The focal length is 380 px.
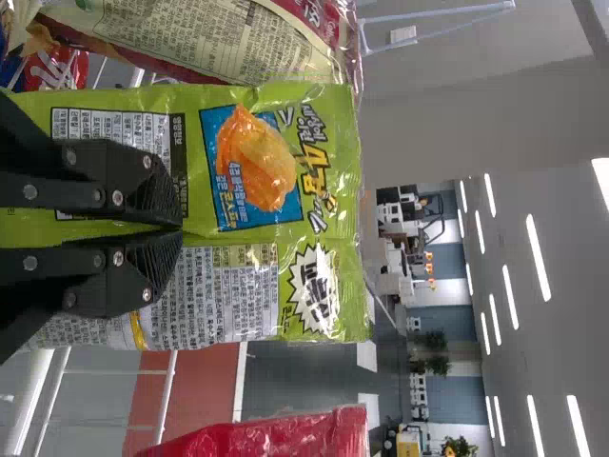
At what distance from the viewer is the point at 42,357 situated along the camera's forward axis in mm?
221

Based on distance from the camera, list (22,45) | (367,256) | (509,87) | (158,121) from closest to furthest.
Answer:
(158,121)
(22,45)
(509,87)
(367,256)

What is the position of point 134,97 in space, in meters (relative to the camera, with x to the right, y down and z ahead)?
(-0.073, -0.054, 0.156)

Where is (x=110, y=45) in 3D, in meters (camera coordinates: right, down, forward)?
(-0.120, -0.110, 0.225)

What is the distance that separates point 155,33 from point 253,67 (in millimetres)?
61

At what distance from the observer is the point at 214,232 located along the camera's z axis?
15.4cm

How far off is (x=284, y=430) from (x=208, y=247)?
0.078 m

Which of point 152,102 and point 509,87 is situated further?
point 509,87

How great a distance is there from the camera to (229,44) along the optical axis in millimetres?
223

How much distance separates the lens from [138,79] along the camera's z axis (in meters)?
0.326

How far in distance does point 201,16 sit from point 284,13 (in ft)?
0.166

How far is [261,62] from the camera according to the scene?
226 mm

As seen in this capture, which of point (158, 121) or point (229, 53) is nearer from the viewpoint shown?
point (158, 121)

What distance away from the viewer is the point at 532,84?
1528 mm

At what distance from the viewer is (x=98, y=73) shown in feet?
0.945

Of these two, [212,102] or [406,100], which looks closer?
[212,102]

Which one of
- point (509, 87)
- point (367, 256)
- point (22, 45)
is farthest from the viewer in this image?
point (367, 256)

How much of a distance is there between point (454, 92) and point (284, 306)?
169.0 cm

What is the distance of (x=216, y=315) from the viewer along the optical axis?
162 millimetres

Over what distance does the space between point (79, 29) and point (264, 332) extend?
209 mm

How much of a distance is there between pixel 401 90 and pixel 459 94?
0.249 meters

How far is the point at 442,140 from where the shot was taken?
185.5cm

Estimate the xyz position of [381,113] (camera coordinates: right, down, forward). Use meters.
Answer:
(0.342, -0.533, 1.771)
